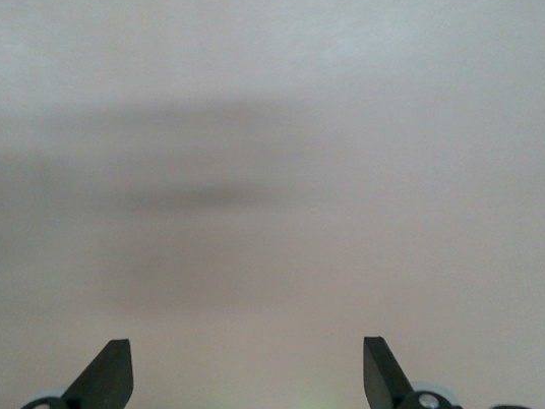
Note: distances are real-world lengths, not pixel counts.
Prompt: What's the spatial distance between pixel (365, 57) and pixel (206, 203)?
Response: 0.288 meters

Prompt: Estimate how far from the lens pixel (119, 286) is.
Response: 0.608 meters

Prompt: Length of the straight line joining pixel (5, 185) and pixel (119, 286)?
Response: 0.217 meters

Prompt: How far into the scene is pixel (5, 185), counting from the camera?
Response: 0.558 meters

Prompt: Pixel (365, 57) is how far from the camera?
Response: 0.490 meters

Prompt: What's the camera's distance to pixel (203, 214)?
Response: 0.565 meters

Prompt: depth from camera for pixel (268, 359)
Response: 0.647 meters

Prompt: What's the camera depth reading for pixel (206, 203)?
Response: 0.561 meters

